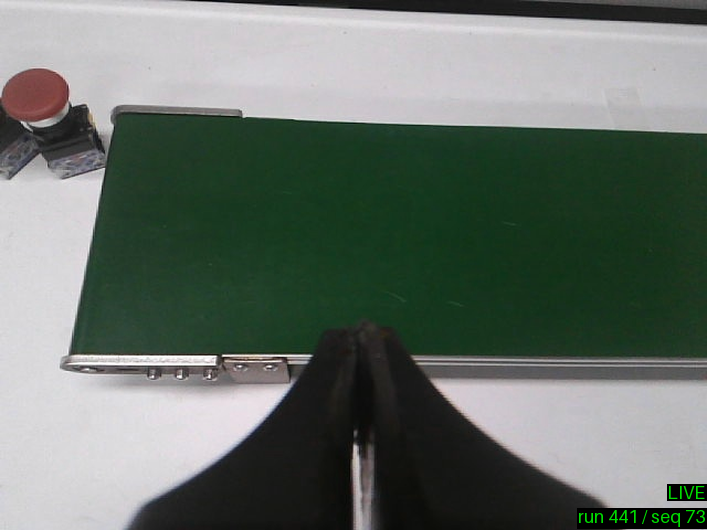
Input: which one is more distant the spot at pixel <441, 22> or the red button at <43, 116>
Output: spot at pixel <441, 22>
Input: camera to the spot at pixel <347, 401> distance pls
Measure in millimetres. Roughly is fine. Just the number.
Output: 98
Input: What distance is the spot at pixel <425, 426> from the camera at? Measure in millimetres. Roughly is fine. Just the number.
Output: 76
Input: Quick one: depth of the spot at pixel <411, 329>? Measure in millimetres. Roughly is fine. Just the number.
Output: 294
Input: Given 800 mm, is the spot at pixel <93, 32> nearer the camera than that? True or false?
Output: true
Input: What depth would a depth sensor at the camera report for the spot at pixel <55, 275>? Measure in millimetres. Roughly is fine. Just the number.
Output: 362
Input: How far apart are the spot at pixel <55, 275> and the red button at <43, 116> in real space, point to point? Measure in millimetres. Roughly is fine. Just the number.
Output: 104
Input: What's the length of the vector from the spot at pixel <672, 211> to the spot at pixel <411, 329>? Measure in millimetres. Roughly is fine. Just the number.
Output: 182
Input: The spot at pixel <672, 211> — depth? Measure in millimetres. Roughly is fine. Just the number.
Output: 336
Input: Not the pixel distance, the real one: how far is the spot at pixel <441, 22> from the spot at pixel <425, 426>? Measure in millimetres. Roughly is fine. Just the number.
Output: 459
